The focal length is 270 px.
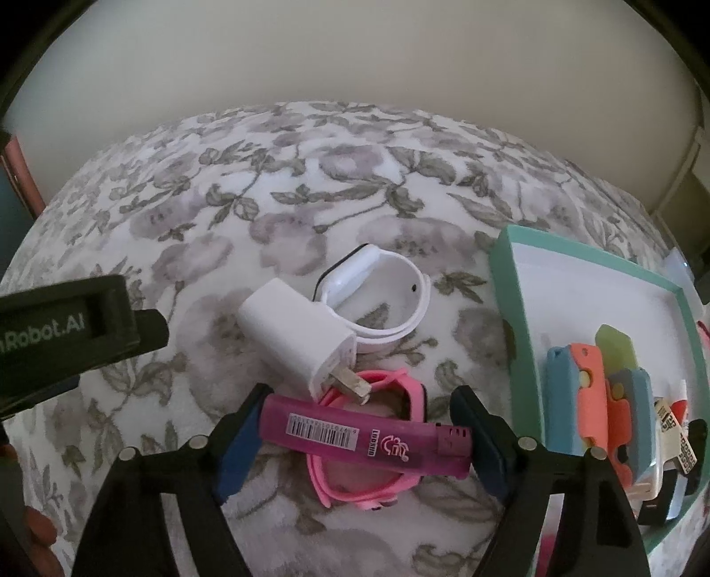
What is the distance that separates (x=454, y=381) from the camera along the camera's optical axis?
12.9cm

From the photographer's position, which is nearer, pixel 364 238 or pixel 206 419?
pixel 206 419

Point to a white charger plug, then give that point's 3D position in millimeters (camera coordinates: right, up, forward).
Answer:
(302, 337), at (-20, -9, 94)

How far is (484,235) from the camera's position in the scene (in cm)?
17.9

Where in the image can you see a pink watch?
(368, 471)

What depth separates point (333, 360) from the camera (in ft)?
0.321

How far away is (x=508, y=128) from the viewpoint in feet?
1.030

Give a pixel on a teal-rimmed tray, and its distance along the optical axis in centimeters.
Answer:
[504,284], 14.2 centimeters

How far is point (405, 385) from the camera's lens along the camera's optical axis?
0.366 feet

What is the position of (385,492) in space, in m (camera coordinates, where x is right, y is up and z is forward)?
(0.010, -0.071, 0.091)

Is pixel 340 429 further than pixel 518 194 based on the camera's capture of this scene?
No

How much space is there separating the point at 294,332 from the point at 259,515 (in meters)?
0.088

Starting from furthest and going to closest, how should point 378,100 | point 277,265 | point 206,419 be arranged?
1. point 378,100
2. point 277,265
3. point 206,419

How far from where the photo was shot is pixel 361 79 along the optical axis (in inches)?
11.76

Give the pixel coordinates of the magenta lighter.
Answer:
(368, 437)

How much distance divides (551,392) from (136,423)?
0.228 meters

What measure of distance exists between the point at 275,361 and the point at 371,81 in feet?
1.376

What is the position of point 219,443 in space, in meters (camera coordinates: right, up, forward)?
(-0.043, -0.040, 0.069)

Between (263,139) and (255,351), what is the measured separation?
25.5 centimetres

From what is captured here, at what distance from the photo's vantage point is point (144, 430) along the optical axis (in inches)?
4.15

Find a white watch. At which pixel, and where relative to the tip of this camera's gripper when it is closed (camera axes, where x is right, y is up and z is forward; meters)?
[377,298], offset (0.009, 0.045, 0.022)

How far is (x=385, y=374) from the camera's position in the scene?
0.115 metres
